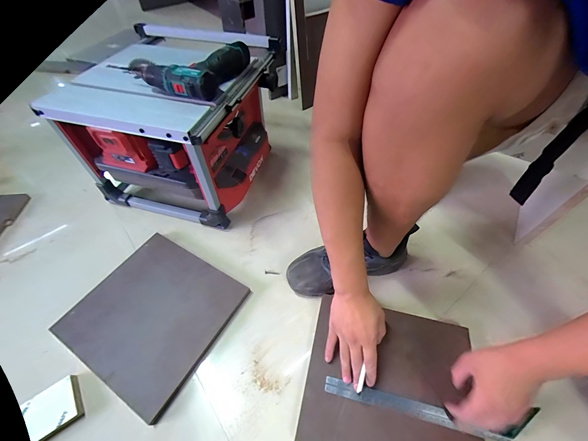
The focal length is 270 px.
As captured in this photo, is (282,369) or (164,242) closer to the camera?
(282,369)

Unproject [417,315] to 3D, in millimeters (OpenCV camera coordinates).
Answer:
(264, 204, 569)

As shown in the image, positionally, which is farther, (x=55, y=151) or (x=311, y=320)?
(x=55, y=151)

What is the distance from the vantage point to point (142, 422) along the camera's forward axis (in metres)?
0.453

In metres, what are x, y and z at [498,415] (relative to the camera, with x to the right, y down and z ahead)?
(0.278, 0.266, 0.362)

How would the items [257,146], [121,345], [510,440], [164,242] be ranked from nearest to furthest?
[510,440] → [121,345] → [164,242] → [257,146]

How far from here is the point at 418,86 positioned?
21.8 cm

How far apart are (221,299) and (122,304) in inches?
8.31

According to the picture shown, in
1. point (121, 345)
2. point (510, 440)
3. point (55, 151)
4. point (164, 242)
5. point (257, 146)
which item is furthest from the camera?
point (55, 151)

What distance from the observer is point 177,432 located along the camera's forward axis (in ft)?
1.479

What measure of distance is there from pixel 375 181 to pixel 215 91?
1.305ft

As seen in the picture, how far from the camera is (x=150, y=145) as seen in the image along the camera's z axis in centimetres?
52.9

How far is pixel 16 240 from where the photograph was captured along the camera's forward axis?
66.2 cm

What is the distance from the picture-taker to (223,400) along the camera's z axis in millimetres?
482

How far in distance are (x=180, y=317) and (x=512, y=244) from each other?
0.829 metres

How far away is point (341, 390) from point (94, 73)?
0.845 meters

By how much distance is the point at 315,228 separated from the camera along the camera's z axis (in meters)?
0.715

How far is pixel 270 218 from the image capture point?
29.09 inches

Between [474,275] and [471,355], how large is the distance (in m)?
0.278

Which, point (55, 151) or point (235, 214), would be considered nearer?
point (235, 214)

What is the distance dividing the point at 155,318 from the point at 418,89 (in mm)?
605

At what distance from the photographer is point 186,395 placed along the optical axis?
48.5 cm

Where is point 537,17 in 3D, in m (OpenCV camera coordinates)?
(0.163, -0.136, 0.178)
